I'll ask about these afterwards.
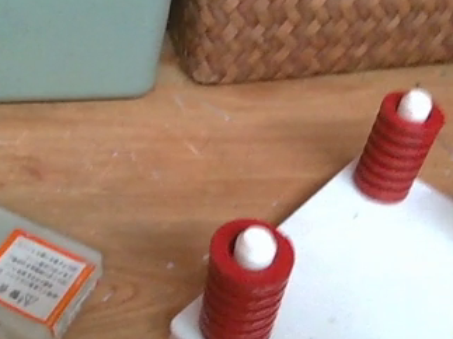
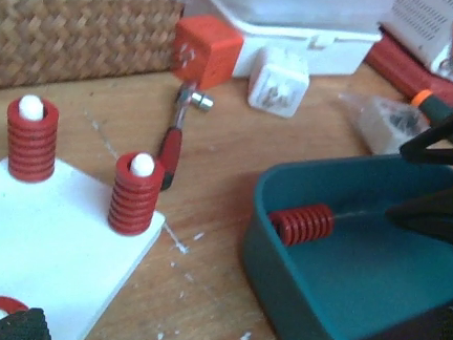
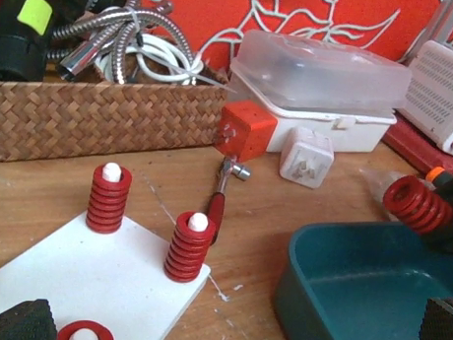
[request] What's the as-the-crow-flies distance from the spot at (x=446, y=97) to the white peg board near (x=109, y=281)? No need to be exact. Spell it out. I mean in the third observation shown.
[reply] Sixty-four centimetres.
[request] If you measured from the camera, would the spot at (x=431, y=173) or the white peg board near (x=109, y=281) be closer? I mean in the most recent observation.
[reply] The white peg board near (x=109, y=281).
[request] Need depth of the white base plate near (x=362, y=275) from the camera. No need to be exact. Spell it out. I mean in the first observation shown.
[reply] Twenty-six centimetres.
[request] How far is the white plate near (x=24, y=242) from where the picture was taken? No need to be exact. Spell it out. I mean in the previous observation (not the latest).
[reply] Twenty-five centimetres.
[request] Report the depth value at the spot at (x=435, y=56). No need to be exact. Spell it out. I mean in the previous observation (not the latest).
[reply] Sixty-one centimetres.
